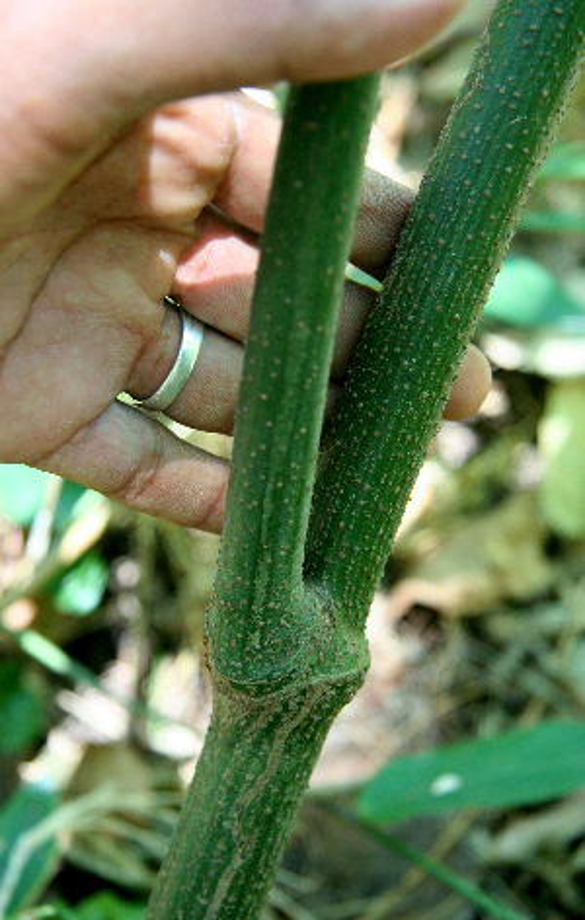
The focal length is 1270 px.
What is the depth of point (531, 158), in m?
0.207
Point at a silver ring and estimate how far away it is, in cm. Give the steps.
Location: (180, 363)
Endpoints: (160, 410), (194, 316)
Apparent span = √((194 − 160)² + (410 − 316)²) = 100 px
True span ≈ 2.1 cm
Distance = focal length × true span / apparent span = 1270 × 2.1 / 100 = 26.7 cm
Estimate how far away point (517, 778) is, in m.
0.296
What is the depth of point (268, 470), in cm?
19.4
